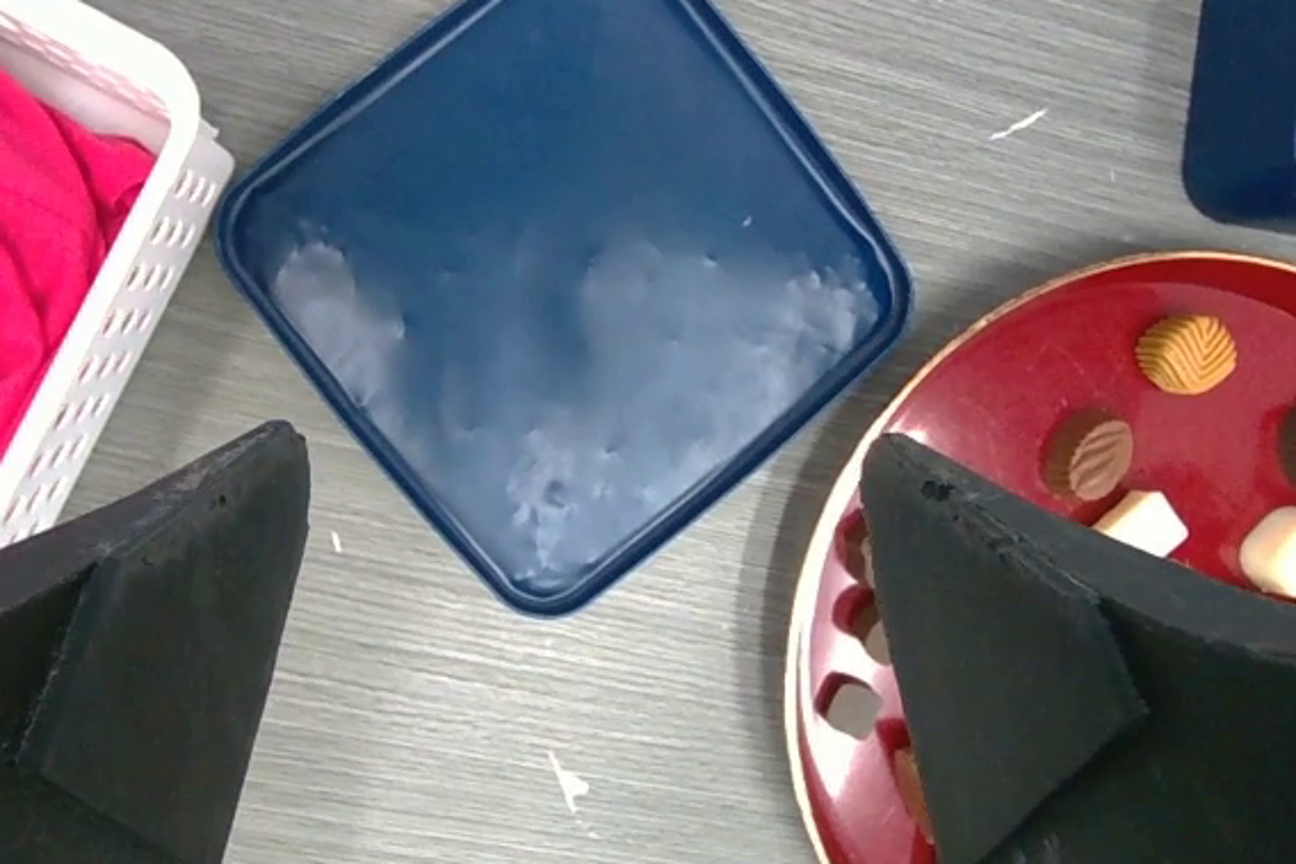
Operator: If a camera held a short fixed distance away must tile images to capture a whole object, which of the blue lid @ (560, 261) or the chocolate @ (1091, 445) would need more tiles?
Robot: The blue lid.
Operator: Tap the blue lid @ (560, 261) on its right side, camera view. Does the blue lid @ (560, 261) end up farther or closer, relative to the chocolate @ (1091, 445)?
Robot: Farther.
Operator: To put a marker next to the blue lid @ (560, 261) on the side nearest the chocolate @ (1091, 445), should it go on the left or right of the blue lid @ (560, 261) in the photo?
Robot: Right.
